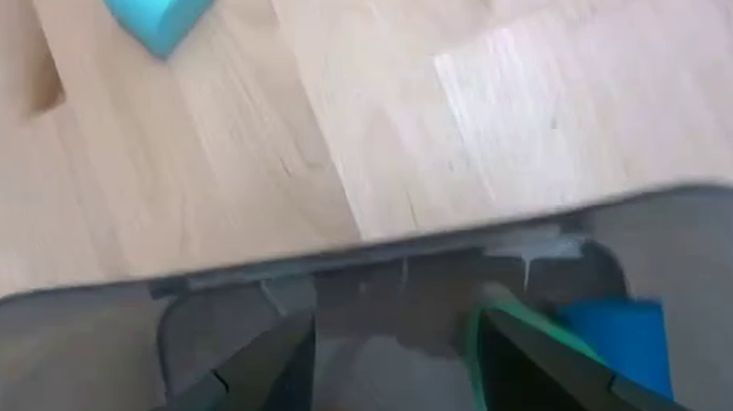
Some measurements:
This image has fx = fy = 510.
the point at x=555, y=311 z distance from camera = 7.0 inches
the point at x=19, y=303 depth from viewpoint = 8.3 inches
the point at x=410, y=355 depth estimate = 7.3 inches
